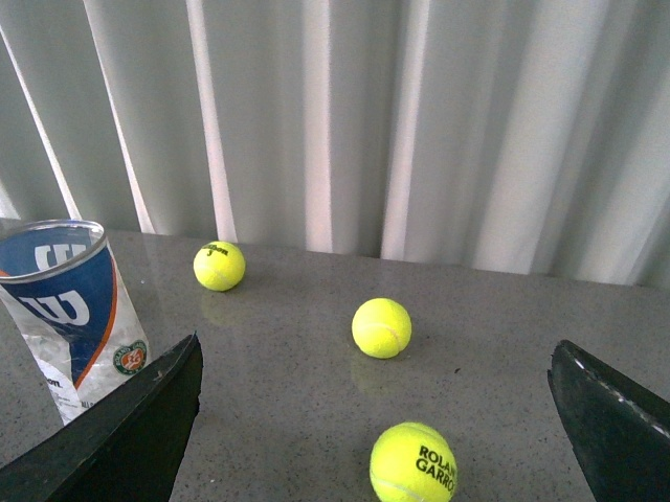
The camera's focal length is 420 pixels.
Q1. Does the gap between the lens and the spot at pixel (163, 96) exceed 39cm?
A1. Yes.

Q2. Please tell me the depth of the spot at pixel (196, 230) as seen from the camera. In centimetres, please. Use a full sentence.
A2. Seen from the camera, the spot at pixel (196, 230) lies at a depth of 76.5cm.

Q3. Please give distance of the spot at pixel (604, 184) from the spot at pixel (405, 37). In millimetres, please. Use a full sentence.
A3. The vector from the spot at pixel (604, 184) to the spot at pixel (405, 37) has a length of 358mm.

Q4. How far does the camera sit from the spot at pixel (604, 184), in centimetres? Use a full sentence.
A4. In camera coordinates, the spot at pixel (604, 184) has a depth of 60.3cm.

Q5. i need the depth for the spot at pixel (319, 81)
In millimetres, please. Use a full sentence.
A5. From the viewpoint of this photo, the spot at pixel (319, 81) is 552mm away.

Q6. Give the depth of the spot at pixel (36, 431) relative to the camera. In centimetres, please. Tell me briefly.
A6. The spot at pixel (36, 431) is at a depth of 39.4cm.

